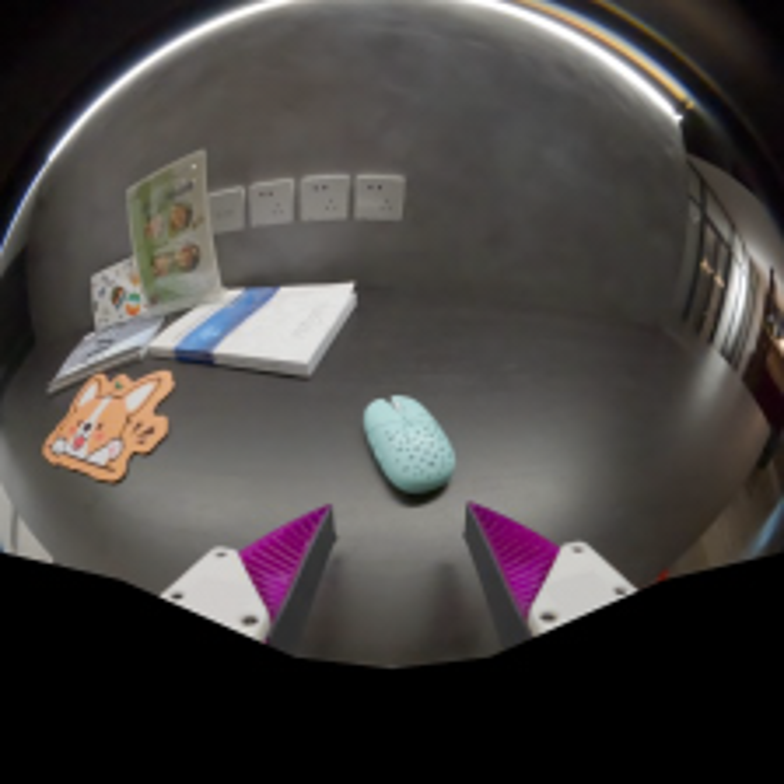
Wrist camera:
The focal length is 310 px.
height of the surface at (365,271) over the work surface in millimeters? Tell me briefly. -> Relative to the work surface, the height of the surface at (365,271) is 41 millimetres.
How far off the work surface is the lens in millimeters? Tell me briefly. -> The lens's height over the work surface is 209 millimetres.
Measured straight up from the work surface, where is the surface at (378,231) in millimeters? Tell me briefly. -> Measured up from the work surface, the surface at (378,231) is at 122 millimetres.
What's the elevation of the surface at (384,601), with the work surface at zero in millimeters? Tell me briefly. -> Relative to the work surface, the height of the surface at (384,601) is 0 millimetres.
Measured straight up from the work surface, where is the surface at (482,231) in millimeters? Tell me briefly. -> Relative to the work surface, the height of the surface at (482,231) is 140 millimetres.
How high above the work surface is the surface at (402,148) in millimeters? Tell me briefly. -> Relative to the work surface, the height of the surface at (402,148) is 295 millimetres.
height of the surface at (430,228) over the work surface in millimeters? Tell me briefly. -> Relative to the work surface, the height of the surface at (430,228) is 134 millimetres.
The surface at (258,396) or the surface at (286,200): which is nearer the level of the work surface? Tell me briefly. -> Of the surface at (258,396) and the surface at (286,200), the surface at (258,396) is lower.
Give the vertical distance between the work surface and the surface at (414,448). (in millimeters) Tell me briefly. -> Relative to the work surface, the height of the surface at (414,448) is 30 millimetres.
